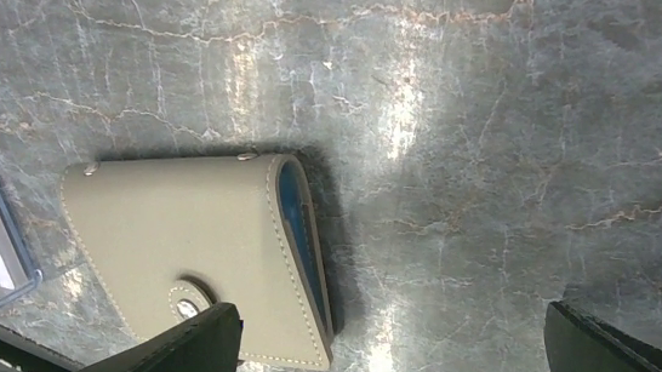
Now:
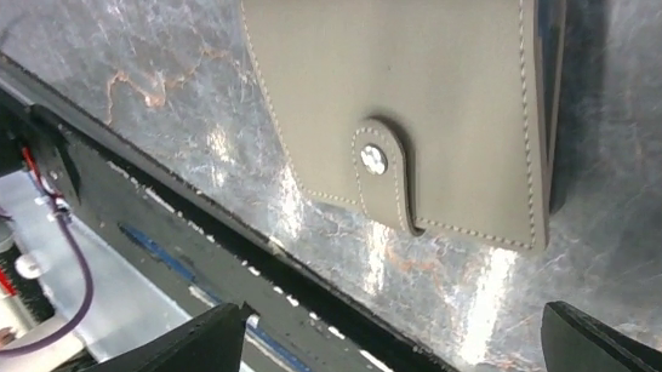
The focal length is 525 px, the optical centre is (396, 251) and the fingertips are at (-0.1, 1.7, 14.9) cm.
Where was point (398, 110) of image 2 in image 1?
[200, 270]
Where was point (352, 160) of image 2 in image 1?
[171, 312]
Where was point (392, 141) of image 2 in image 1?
[200, 296]
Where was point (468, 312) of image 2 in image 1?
out of view
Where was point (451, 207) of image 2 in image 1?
[257, 341]
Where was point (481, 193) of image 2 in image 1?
[276, 328]
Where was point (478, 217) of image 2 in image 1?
[278, 346]
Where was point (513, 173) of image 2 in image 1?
[293, 312]
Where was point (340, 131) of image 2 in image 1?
[157, 288]
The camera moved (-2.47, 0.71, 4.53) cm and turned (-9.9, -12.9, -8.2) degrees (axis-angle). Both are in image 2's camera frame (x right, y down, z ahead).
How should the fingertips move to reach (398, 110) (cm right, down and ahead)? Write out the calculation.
Match in image 1: (200, 270)
Lens distortion: small
Corrected for the turn = (200, 270) rotated by (9.9, 12.9, 8.2) degrees = (330, 161)
Disparity in x = 330 - 398 = -68 px
Pixels from centre = 330 - 396 = -66 px
Depth = (focal length * move right - pixels from centre * move ahead) / disparity = (525 * (-2.47) - (-66) * 4.53) / (-68) = (-1296.75 - (-298.98)) / (-68) = -997.77 / (-68) = 14.7 cm
Right of the camera = (x - centre x) * depth / focal length = (398 - 396) * 14.7 / 525 = 0.1 cm
Down from the camera = (y - centre y) * depth / focal length = (110 - 251) * 14.7 / 525 = -3.9 cm
From the fingertips = (right, down, depth) - fingertips = (0.1, -3.9, 14.7) - (-0.1, 1.7, 14.9) = (0.2, -5.6, -0.2) cm
Would the fingertips close on that exact spot? no
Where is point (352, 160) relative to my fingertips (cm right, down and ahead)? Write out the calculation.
Match in image 1: (171, 312)
Lens distortion: small
Corrected for the turn = (171, 312) rotated by (9.9, 12.9, 8.2) degrees = (301, 197)
Disparity in x = 301 - 352 = -51 px
Pixels from centre = 301 - 396 = -95 px
Depth = (focal length * move right - pixels from centre * move ahead) / disparity = (525 * (-2.47) - (-95) * 4.53) / (-51) = (-1296.75 - (-430.35)) / (-51) = -866.4 / (-51) = 17.0 cm
Right of the camera = (x - centre x) * depth / focal length = (352 - 396) * 17.0 / 525 = -1.4 cm
Down from the camera = (y - centre y) * depth / focal length = (160 - 251) * 17.0 / 525 = -2.9 cm
From the fingertips = (right, down, depth) - fingertips = (-1.4, -2.9, 17.0) - (-0.1, 1.7, 14.9) = (-1.3, -4.6, 2.1) cm
Would the fingertips close on that exact spot? no
